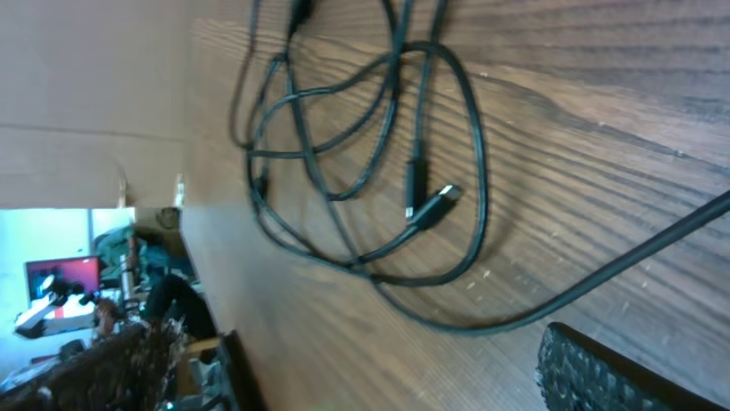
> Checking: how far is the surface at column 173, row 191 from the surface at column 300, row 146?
57.7 centimetres
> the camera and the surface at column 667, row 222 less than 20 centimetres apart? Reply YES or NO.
YES
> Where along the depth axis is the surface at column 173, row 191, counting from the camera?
77.6 centimetres
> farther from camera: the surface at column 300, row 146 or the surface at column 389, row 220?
the surface at column 300, row 146
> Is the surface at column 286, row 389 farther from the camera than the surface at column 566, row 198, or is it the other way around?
the surface at column 286, row 389
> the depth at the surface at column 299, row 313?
32.4 centimetres
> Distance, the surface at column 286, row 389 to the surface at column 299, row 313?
8.6 centimetres
